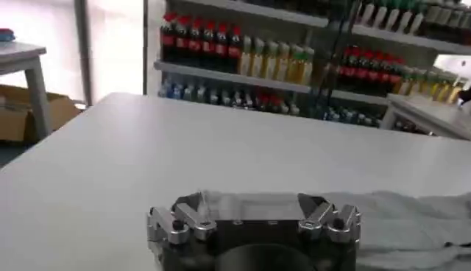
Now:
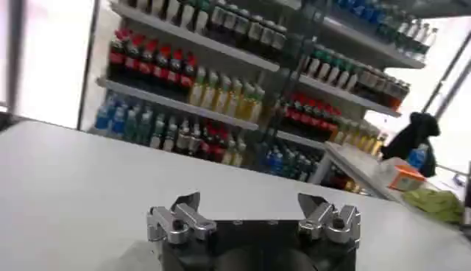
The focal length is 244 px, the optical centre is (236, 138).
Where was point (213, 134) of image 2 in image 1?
[265, 102]
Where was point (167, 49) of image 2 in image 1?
[212, 24]
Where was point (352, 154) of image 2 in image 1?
[423, 103]
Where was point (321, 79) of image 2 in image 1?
[378, 26]
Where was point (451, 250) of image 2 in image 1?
out of view
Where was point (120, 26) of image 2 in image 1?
[167, 9]
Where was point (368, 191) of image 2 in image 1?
[446, 135]
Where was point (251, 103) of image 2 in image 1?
[301, 64]
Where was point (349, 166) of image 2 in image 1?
[421, 116]
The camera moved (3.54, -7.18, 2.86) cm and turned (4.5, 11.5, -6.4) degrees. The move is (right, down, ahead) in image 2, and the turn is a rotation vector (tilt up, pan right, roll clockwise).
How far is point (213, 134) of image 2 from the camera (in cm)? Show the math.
Match in image 1: (265, 102)
Lens distortion: small
With the camera's turn undone = (265, 102) rotated by (-4.5, -11.5, 6.4) degrees = (219, 122)
Shift in y = 122 − 134 = -12 px
Pixels from centre = 122 − 138 = -16 px
Depth = (focal length × move down − pixels from centre × move ahead) ÷ shift = (244 × (-7.18) − (-16) × 2.86) ÷ (-12) = (-1751.92 − (-45.76)) ÷ (-12) = -1706.16 ÷ (-12) = 142.2 cm
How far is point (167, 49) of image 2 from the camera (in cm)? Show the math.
Match in image 1: (212, 24)
Lens distortion: small
With the camera's turn undone = (212, 24) rotated by (-4.5, -11.5, 6.4) degrees = (175, 38)
Shift in y = 38 − 49 = -11 px
Pixels from centre = 38 − 138 = -100 px
Depth = (focal length × move down − pixels from centre × move ahead) ÷ shift = (244 × (-7.18) − (-100) × 2.86) ÷ (-11) = (-1751.92 − (-286)) ÷ (-11) = -1465.92 ÷ (-11) = 133.3 cm
